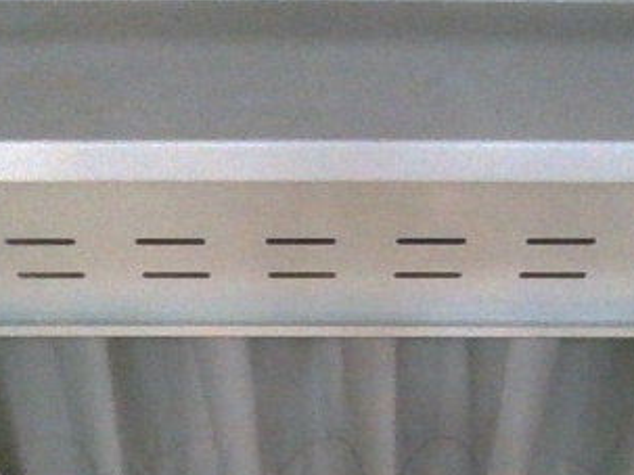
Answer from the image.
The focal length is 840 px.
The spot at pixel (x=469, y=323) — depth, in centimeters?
59.7 centimeters

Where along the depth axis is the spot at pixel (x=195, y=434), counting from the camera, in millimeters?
747 millimeters

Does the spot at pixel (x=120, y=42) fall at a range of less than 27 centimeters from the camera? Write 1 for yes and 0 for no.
0

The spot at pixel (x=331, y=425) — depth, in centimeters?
72.1 centimeters

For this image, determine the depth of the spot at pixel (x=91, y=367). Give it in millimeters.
657 millimeters

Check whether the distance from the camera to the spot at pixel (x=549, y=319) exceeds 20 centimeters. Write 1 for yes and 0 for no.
1

